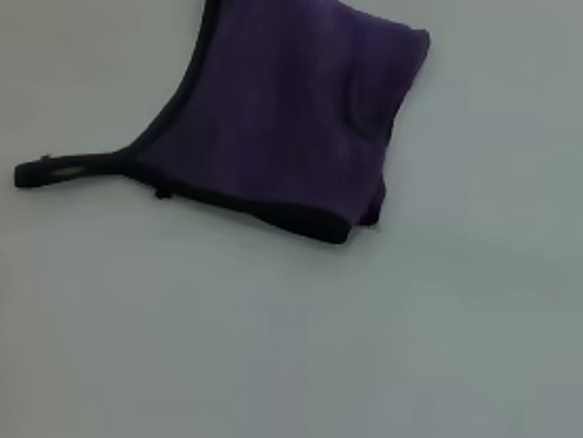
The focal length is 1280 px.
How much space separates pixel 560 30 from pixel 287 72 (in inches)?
5.36

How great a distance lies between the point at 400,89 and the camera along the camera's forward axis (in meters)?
0.60

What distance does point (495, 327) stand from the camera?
1.736 ft

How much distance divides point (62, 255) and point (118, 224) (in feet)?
0.09

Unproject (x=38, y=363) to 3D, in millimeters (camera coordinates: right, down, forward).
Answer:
(-102, 59, 528)

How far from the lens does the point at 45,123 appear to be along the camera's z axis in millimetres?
598

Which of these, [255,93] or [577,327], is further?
[255,93]

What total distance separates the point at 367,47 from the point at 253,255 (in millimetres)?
123

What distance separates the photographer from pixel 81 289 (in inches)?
21.52

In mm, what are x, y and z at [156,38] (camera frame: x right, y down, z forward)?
(-64, -86, 625)

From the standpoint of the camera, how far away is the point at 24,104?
1.981ft

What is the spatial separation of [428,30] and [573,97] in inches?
3.09

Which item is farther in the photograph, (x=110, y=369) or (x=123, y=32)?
(x=123, y=32)

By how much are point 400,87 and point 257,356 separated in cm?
15.3

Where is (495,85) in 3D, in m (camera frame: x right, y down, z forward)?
(0.096, -0.063, 0.603)

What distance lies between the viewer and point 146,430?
0.51 m

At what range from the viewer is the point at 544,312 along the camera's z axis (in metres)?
0.53

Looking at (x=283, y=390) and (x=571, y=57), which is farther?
(x=571, y=57)

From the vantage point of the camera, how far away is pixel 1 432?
511 mm

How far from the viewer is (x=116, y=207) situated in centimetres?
57.0

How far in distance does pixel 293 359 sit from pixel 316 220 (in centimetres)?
6.7
